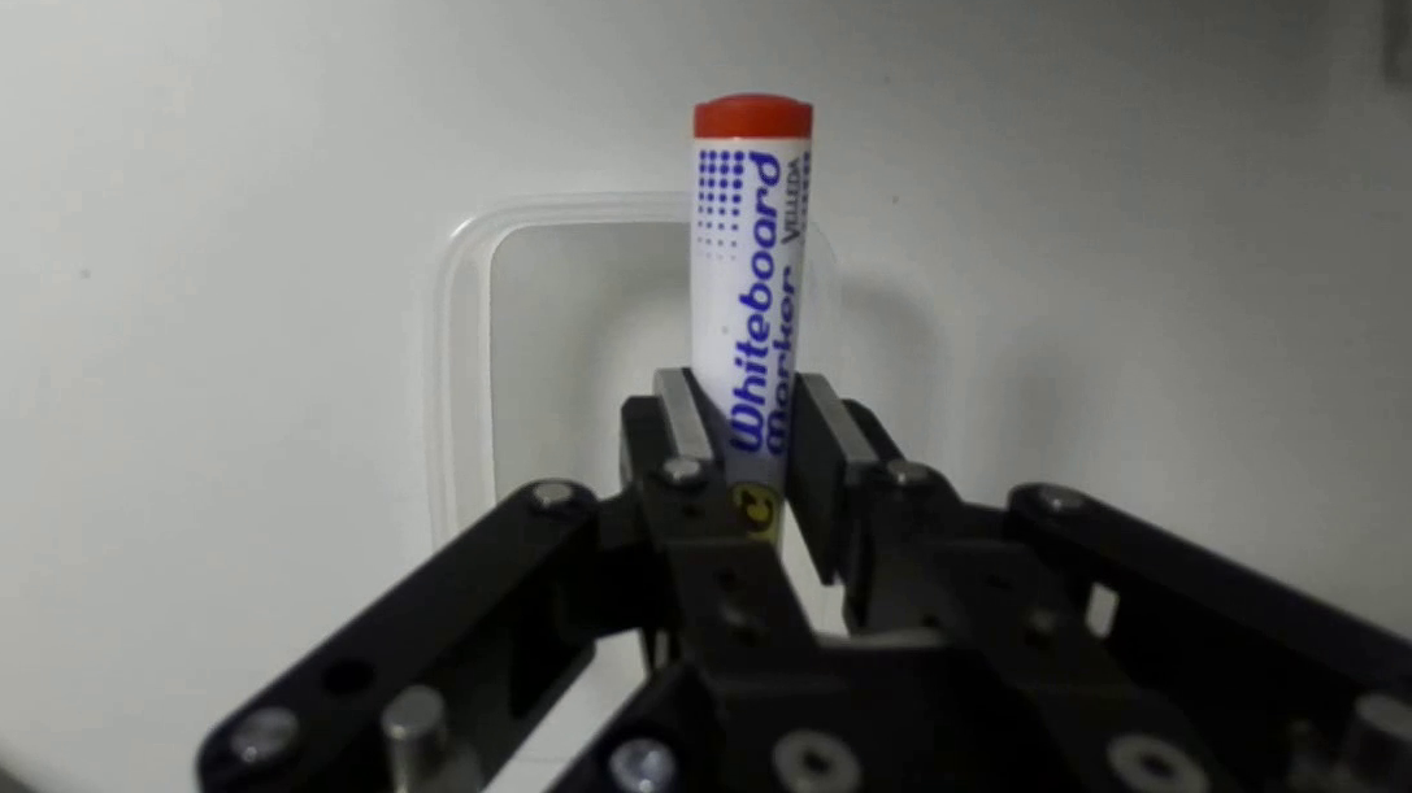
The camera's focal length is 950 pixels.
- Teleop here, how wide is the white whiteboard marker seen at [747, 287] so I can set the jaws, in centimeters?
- 1.9 cm
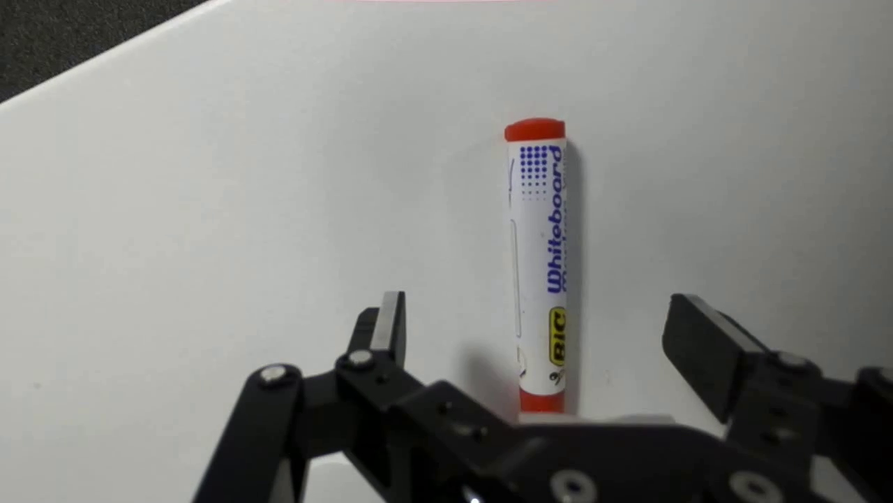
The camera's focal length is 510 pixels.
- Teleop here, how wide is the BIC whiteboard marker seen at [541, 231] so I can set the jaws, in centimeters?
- 1.8 cm
